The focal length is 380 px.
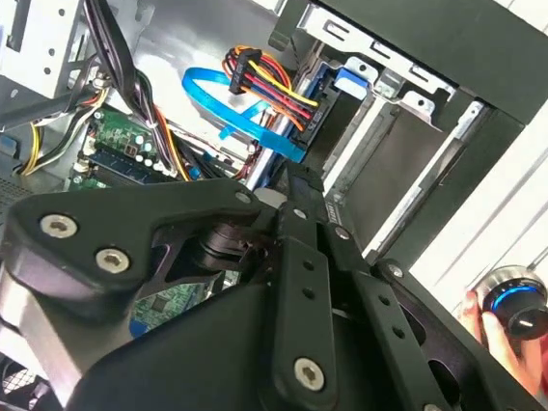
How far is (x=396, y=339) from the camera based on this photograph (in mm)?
80

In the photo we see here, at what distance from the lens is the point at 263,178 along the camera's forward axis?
8.95 inches

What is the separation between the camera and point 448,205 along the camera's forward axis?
20.4 cm

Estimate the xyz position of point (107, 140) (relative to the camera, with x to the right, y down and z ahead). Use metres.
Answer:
(-0.157, -0.061, 0.359)

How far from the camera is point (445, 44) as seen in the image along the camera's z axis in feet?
0.568

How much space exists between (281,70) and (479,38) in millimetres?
116

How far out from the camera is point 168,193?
95 mm

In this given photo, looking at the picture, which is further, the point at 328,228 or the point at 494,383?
the point at 328,228

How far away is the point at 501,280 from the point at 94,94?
44.7 centimetres

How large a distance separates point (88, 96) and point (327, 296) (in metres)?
0.302

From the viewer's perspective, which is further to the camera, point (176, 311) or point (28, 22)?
point (176, 311)

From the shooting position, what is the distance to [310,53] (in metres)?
0.272

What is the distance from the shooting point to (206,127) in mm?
369

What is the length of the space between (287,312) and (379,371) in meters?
0.022

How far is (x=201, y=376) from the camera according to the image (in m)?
0.061

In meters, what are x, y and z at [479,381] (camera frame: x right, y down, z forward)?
(0.047, 0.040, 0.087)

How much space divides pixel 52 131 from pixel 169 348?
37.3 centimetres

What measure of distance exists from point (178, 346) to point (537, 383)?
20.07 inches

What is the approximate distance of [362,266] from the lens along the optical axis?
112 millimetres

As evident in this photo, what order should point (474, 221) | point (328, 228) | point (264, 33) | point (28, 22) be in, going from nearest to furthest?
point (328, 228)
point (28, 22)
point (264, 33)
point (474, 221)

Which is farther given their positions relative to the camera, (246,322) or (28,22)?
(28,22)

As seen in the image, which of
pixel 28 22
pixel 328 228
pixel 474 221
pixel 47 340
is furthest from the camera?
pixel 474 221

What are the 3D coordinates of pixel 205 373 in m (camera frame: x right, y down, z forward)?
(-0.011, 0.027, 0.062)
